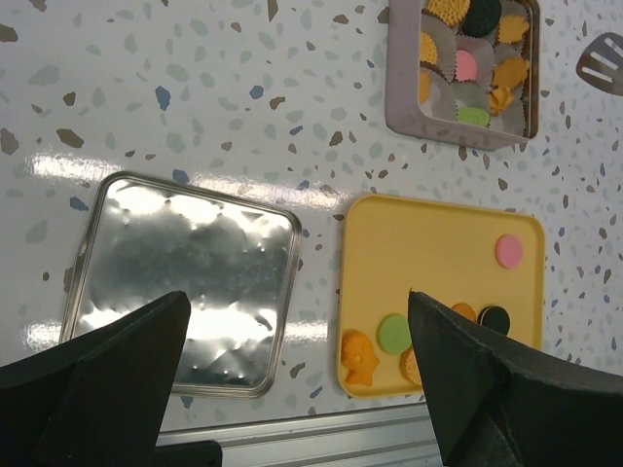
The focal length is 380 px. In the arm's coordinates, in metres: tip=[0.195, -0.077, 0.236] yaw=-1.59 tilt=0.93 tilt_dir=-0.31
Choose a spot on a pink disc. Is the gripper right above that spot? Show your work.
Pink disc: pixel (509, 248)
Spot straight below the gripper: (218, 270)
Gap right in the picture: about 0.371 m
Gap up in the picture: about 0.021 m
Picture right, in the arm's axes = (cos(yaw), sin(yaw)) = (cos(-1.59), sin(-1.59)) = (-0.019, -1.000)
Picture up, in the arm's axes = (-sin(yaw), cos(yaw)) = (1.000, -0.019)
Move = gap right * picture right + gap up * picture up = 0.371 * (-0.019, -1.000) + 0.021 * (1.000, -0.019) = (0.014, -0.371) m
New position = tip + move = (0.195, -0.077) + (0.014, -0.371) = (0.209, -0.448) m
Distance to move = sqrt(0.014^2 + (-0.371)^2) = 0.371 m
Lined up (within 0.02 m)? 0.371 >= 0.02, so no
